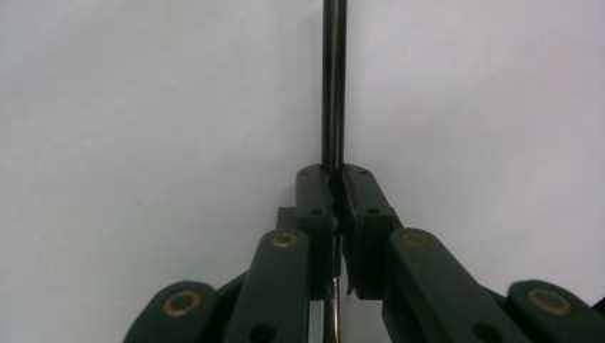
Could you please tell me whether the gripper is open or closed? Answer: The gripper's fingers are closed together.
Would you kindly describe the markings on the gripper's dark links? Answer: Brass-coloured rings at the joints
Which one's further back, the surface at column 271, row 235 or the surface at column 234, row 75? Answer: surface at column 234, row 75
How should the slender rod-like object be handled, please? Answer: Gently, without bending it
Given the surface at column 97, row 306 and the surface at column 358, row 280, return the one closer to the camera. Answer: surface at column 358, row 280
